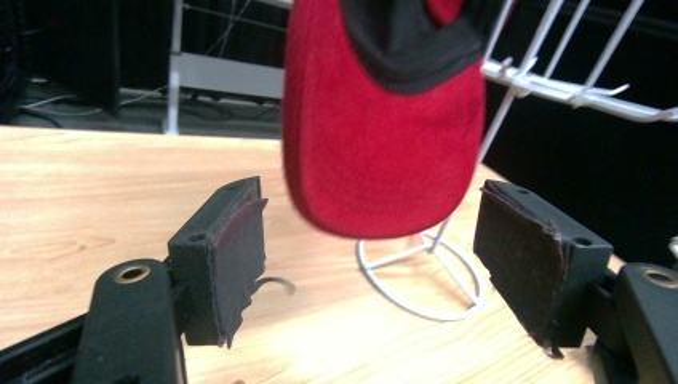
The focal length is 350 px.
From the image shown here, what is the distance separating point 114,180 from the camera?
1.109ft

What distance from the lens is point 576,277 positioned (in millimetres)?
68

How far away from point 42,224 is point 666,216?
1.363 metres

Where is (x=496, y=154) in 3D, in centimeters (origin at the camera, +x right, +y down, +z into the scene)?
(62.5, -15.1, 137.7)

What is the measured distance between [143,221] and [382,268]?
225 millimetres

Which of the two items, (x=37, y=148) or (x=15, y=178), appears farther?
(x=37, y=148)

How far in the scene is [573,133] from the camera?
114.4cm

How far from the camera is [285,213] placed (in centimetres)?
37.4

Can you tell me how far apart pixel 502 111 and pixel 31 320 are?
340 mm

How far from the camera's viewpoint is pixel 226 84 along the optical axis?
1576 millimetres

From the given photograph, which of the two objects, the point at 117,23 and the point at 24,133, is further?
the point at 117,23

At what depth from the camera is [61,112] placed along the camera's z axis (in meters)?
1.484

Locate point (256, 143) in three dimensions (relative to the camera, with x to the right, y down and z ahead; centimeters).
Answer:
(-11.8, -7.0, 49.5)

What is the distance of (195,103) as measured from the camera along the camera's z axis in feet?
6.312

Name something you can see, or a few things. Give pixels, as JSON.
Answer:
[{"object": "brim", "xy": [384, 144]}]

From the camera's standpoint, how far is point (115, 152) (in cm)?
37.6

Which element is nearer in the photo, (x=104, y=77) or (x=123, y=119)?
(x=104, y=77)

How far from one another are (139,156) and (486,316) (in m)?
0.401
